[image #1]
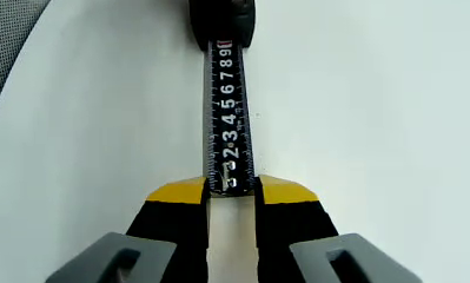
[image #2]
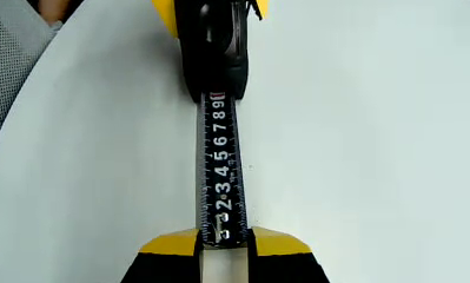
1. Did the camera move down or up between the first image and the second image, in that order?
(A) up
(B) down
A
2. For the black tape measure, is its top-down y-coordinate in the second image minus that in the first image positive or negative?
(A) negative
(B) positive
B
